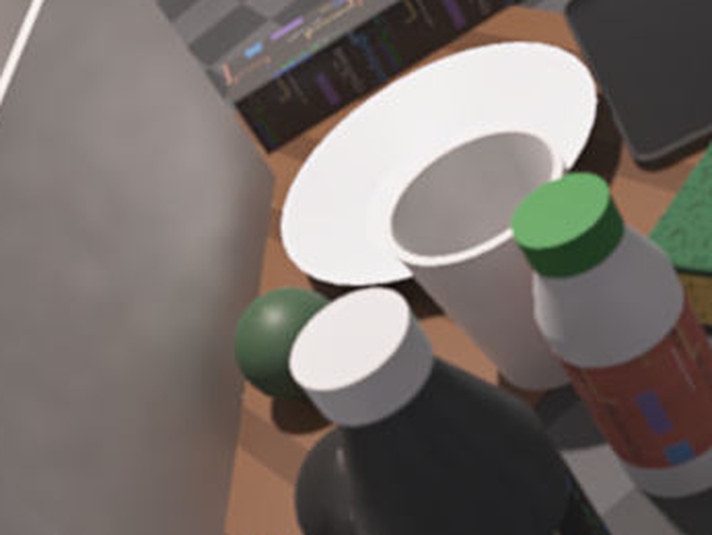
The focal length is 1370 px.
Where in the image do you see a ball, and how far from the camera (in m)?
(274, 340), 0.540 m

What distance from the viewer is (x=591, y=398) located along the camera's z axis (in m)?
0.42

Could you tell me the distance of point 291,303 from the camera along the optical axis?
0.55 meters

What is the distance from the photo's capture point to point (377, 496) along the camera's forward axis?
31.9 cm

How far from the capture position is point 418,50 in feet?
2.37

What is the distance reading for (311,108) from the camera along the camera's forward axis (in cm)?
72.6

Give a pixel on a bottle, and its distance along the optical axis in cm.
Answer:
[628, 338], 39.9 cm

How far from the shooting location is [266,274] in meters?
0.65
